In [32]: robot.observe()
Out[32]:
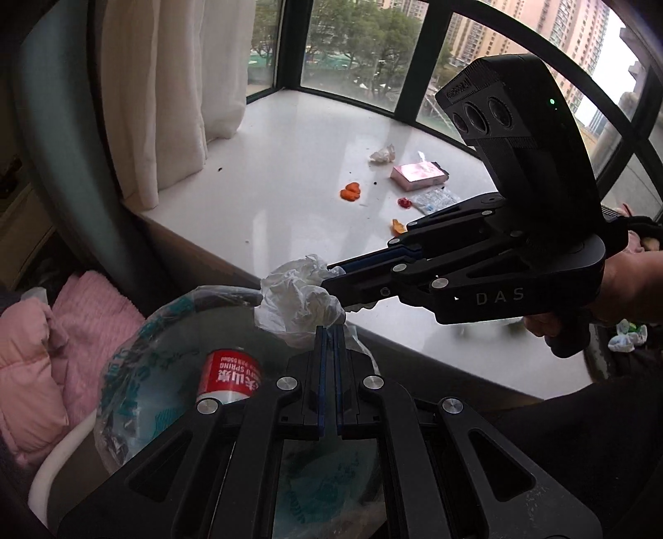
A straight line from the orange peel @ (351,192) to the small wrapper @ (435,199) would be 19.8 cm long.
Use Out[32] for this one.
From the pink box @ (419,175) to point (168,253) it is 64.1 cm.
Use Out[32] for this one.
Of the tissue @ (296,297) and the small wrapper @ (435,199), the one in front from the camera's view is the tissue.
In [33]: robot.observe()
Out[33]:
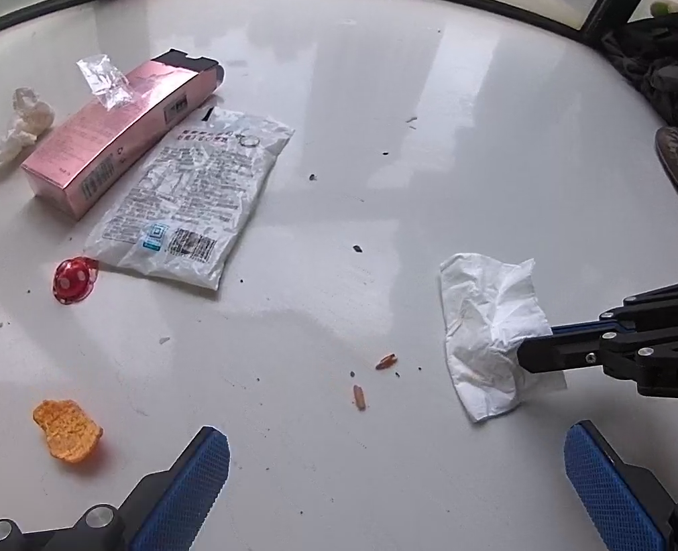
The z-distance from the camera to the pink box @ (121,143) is 23.4 cm.
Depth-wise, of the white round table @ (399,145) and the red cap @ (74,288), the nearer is the red cap.
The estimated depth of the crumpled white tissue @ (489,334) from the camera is 20.5 cm.
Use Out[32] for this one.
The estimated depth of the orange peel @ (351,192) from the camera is 48.7 cm.
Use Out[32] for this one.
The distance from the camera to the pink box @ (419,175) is 52.7 cm.
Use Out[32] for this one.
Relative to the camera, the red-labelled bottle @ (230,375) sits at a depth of 20.1 cm.
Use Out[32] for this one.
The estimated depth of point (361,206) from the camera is 47.3 cm.
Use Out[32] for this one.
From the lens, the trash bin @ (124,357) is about 15.8 cm away.
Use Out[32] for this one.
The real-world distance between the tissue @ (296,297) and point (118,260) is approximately 48.9 cm.
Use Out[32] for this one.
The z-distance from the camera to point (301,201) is 45.2 cm.
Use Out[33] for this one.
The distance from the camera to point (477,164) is 30.8 cm.
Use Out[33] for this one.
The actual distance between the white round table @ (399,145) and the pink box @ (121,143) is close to 20.2 cm.
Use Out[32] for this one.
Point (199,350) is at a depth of 24.7 cm.
